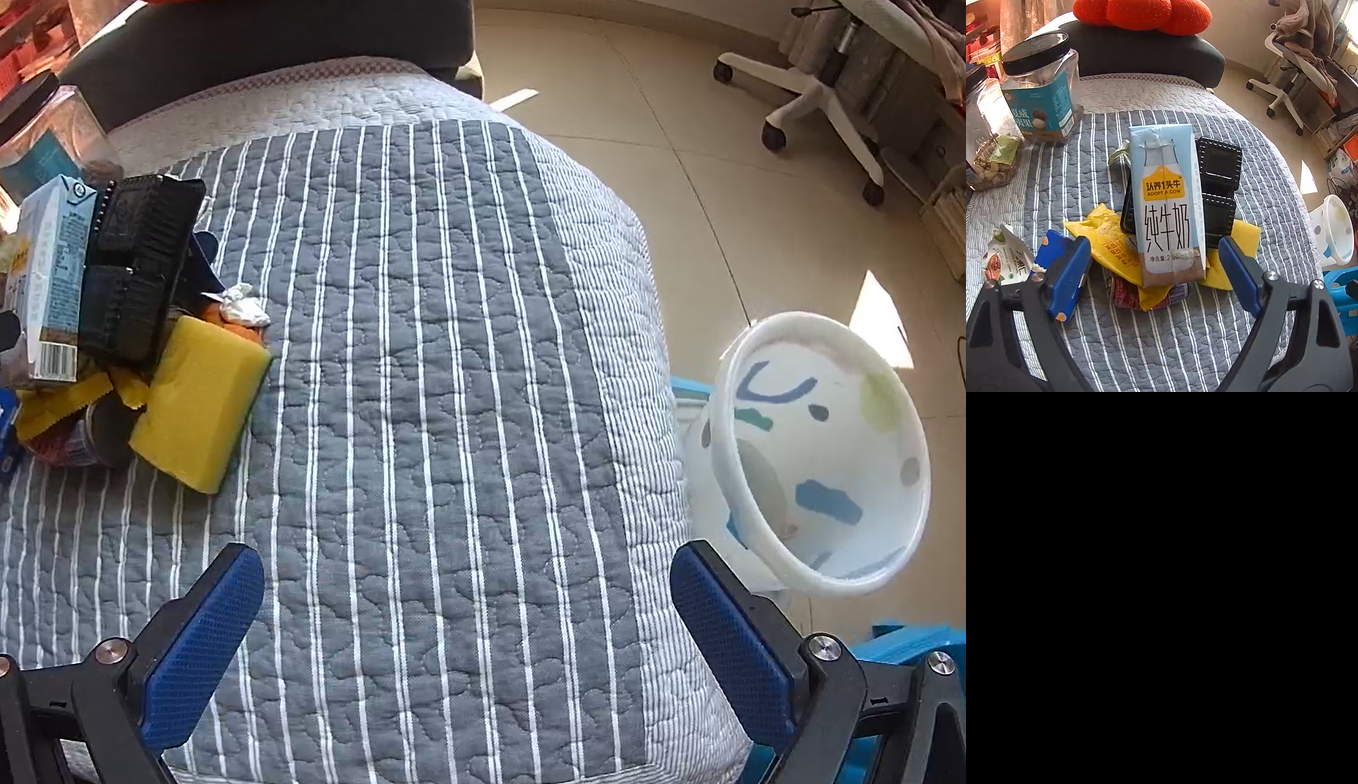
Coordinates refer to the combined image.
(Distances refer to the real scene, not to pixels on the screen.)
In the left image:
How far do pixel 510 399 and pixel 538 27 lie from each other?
1316 mm

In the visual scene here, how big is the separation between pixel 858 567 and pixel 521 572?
0.769ft

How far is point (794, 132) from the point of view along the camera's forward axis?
96.1cm

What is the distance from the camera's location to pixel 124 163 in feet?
1.22

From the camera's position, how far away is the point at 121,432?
23.5 centimetres

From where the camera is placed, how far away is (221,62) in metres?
0.40

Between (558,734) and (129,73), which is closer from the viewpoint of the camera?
(558,734)

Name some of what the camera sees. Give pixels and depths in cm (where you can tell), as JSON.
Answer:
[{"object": "white patterned bin", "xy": [830, 452], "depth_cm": 33.6}, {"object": "office chair", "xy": [838, 11]}]

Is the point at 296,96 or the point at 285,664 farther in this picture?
the point at 296,96

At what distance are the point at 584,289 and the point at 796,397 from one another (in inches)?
8.20

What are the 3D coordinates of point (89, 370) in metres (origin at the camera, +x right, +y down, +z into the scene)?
(-0.228, -0.014, 0.215)

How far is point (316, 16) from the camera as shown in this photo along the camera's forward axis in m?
0.39

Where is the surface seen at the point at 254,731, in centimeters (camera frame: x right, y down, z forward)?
(-11.9, 17.8, 19.0)

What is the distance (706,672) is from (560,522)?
127 mm

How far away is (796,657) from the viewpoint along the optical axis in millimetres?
62

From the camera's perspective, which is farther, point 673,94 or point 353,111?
point 673,94

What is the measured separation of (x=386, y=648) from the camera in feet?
0.71

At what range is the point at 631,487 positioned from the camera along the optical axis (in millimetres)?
257
